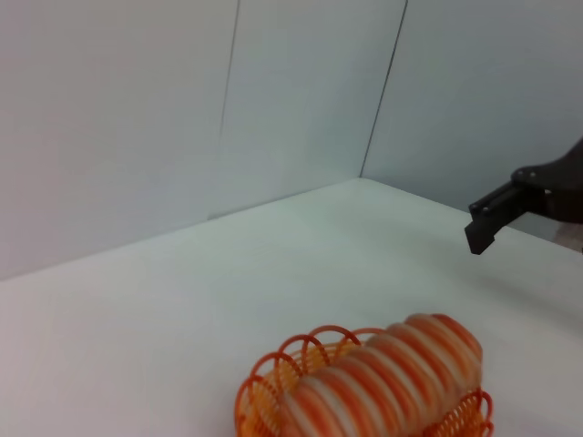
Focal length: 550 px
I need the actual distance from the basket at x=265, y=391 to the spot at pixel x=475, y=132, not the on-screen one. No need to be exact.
0.64 m
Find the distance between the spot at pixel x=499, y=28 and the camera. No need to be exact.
0.79 m
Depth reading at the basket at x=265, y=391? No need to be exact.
0.33 m
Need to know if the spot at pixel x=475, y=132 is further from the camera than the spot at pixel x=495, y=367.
yes
